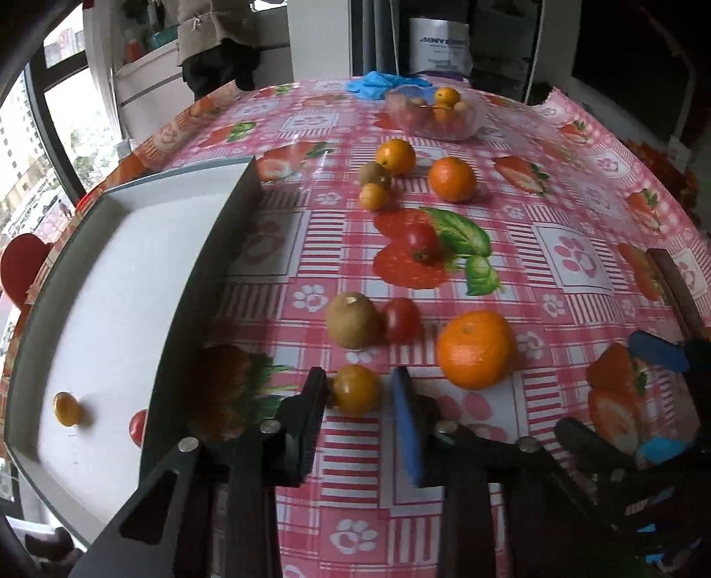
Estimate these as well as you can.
Q1. How far does the camera sit from point x=389, y=190?
(A) 305mm
(B) 88mm
(C) 133mm
(D) 202mm
A1. (D)

Q2. Find the depth of point x=361, y=523.
(A) 90mm
(B) 162mm
A2. (A)

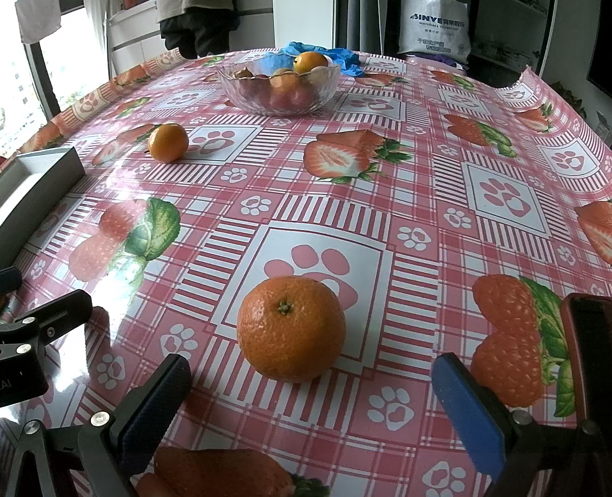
Q3. How far does the camera sit from point x=375, y=78?
(A) 508mm
(B) 252mm
(C) 358mm
(D) 721mm
A3. (C)

Q4. Find the depth of point x=489, y=183.
(A) 308mm
(B) 192mm
A4. (B)

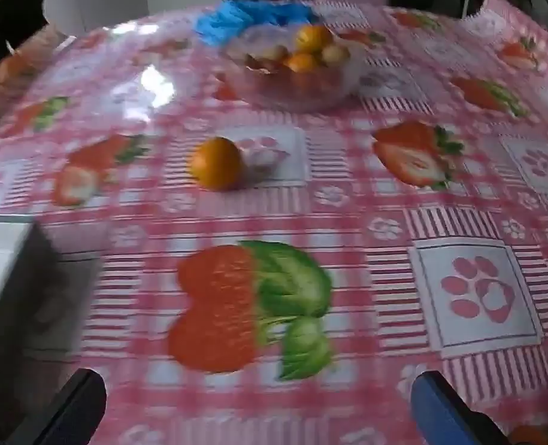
Q5. How far does the camera sit from point x=154, y=5?
(A) 1616mm
(B) 1078mm
(C) 480mm
(D) 719mm
A5. (B)

Q6. Find the depth of point x=404, y=423.
(A) 134mm
(B) 67mm
(C) 534mm
(D) 267mm
A6. (A)

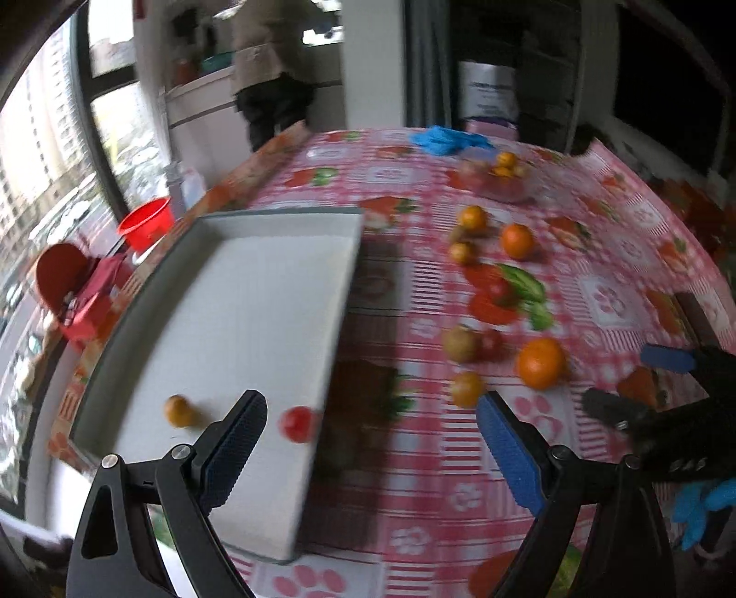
Q7. How far does the camera sit from point x=386, y=129?
(A) 289mm
(B) 410mm
(C) 583mm
A7. (C)

Q8. Find the depth of point x=176, y=163.
(A) 615mm
(B) 1160mm
A8. (B)

